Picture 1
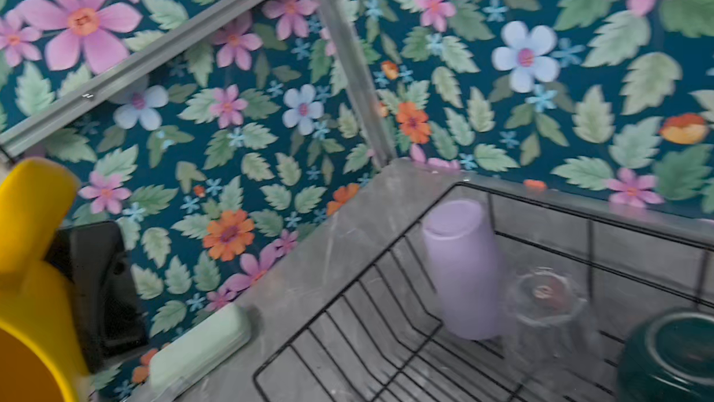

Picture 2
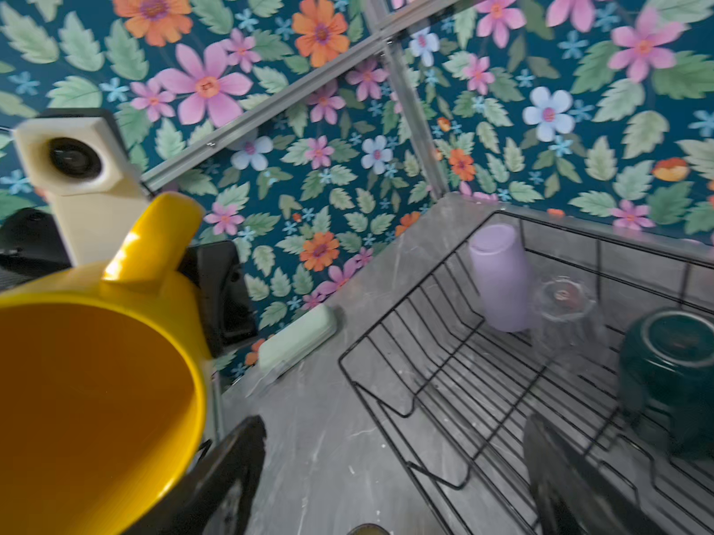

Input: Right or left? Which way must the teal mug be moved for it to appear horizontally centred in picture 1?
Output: left
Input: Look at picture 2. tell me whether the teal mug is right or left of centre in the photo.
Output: right
